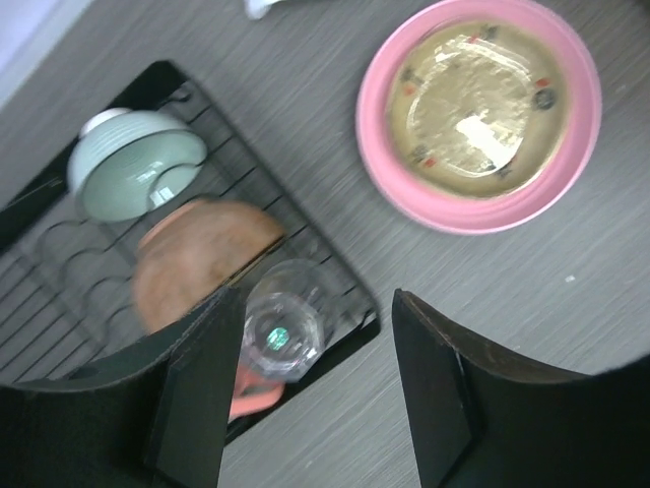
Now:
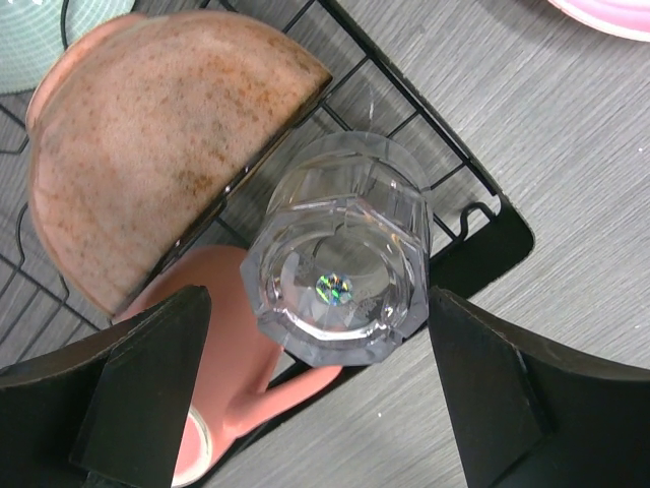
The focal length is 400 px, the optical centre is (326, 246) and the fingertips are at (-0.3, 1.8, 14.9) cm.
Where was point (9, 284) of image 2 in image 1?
[67, 332]
